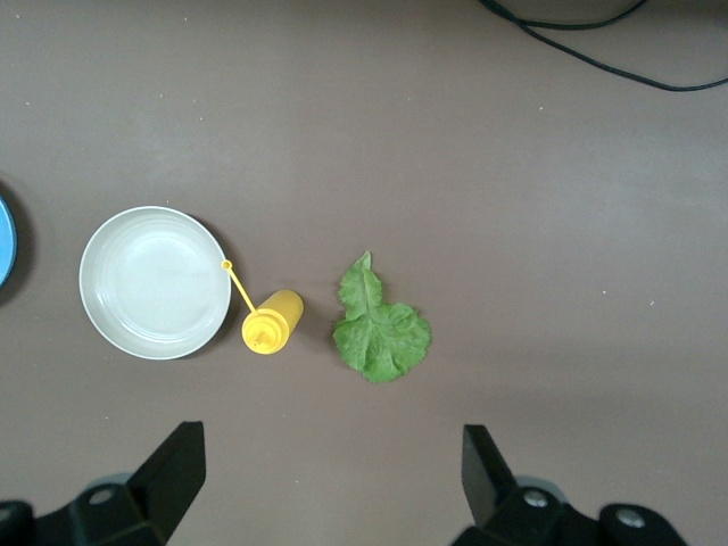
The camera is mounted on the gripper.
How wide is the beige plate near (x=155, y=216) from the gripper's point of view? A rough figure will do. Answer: About 199 millimeters.
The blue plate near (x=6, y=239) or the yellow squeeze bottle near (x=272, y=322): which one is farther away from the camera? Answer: The blue plate, I'd say.
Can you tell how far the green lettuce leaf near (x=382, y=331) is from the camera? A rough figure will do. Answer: The camera is 564 millimeters from the green lettuce leaf near (x=382, y=331).
